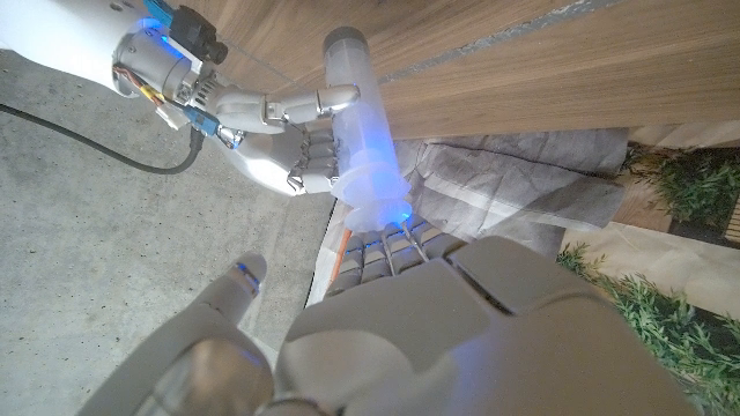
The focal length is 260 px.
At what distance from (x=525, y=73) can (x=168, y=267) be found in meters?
0.93

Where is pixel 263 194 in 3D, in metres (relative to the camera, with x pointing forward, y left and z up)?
(0.878, 0.343, 0.059)

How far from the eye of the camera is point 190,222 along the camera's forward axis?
0.76 meters

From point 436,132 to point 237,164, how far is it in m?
0.54

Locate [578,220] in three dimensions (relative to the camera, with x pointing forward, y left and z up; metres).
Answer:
(0.421, -0.349, -0.010)

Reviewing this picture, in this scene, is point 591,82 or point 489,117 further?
point 489,117

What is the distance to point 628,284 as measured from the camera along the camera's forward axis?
36.2cm

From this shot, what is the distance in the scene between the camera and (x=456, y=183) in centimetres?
62.7

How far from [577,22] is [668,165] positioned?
255mm

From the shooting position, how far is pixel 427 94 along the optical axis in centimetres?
50.6

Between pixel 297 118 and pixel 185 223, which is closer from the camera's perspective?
pixel 297 118

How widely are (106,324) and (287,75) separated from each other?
0.75 metres

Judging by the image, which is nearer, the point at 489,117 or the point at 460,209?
the point at 489,117

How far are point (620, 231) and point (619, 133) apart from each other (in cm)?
15.6

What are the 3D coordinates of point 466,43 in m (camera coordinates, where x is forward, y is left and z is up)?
(0.350, -0.139, 0.212)

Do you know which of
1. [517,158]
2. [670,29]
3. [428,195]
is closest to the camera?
[670,29]

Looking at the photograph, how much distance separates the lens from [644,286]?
0.35 metres

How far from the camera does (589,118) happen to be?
425 mm

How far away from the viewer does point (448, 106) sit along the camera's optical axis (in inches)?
20.67

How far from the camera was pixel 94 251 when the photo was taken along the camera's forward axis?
64.1 cm

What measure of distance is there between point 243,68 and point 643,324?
0.87m

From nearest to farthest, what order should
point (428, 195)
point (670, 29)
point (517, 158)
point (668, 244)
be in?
point (670, 29) → point (668, 244) → point (517, 158) → point (428, 195)

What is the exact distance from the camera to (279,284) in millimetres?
965
